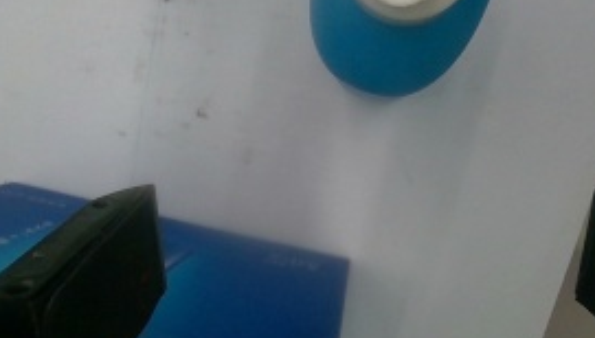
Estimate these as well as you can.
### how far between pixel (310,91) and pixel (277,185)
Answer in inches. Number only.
2.7

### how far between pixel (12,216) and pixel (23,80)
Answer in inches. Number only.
3.9

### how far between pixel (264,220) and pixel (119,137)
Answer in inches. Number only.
4.6

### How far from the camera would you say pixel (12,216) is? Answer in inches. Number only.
11.9

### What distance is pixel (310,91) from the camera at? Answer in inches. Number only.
12.6

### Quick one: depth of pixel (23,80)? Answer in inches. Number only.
13.4

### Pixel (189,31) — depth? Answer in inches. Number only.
12.8

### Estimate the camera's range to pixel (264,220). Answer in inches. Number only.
13.3

